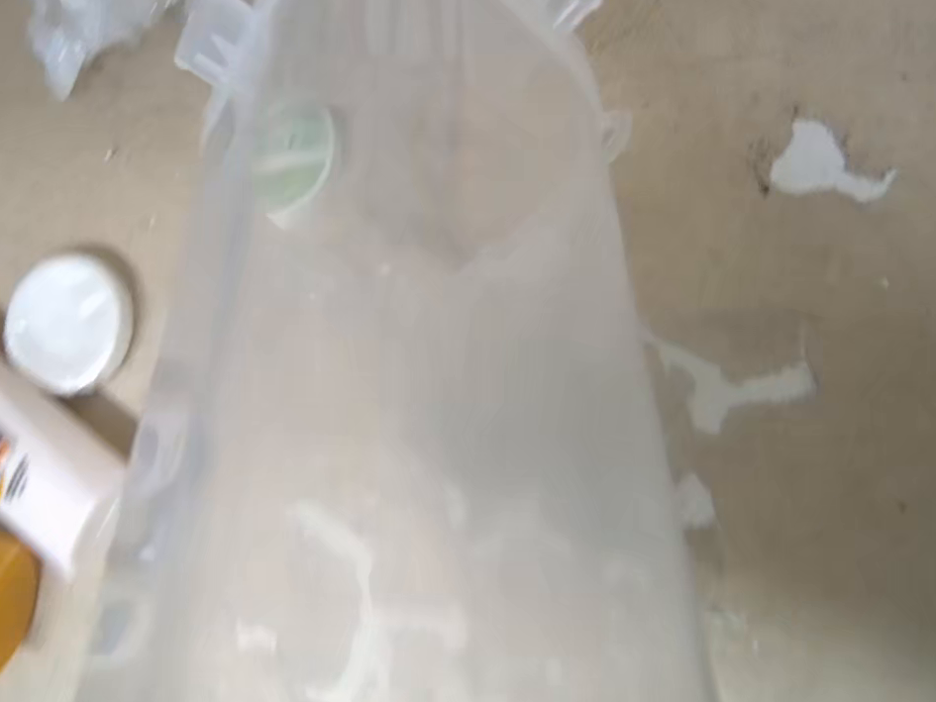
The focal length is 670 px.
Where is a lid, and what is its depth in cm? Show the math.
Position in the image: (72, 314)
Opposite edges: (28, 377), (111, 268)
Apparent span = √((111 − 28)² + (377 − 268)²) = 137 px
Real span ≈ 4.6 cm
Distance = focal length × real span ÷ apparent span = 670 × 4.6 ÷ 137 = 22.5 cm
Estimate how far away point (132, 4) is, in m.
0.231
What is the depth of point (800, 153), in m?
0.192
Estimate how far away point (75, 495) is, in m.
0.211
